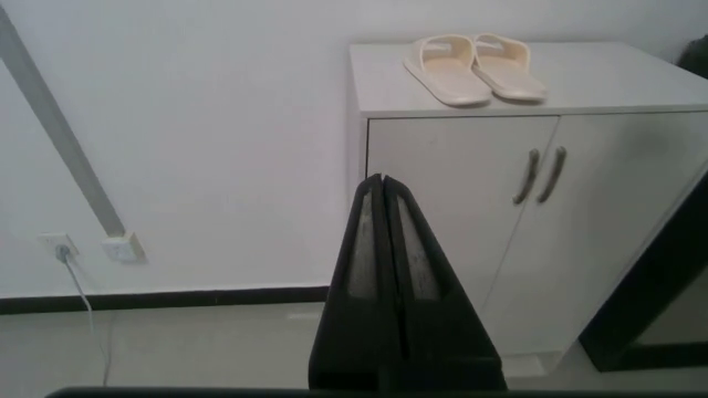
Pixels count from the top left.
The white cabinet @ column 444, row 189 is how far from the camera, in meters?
0.448m
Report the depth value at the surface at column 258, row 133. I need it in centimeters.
64.5cm
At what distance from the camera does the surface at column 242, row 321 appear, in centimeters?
90.0cm
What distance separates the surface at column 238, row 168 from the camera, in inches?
26.9in
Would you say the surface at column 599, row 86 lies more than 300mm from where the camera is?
yes
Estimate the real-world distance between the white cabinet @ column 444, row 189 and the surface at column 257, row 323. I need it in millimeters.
653mm
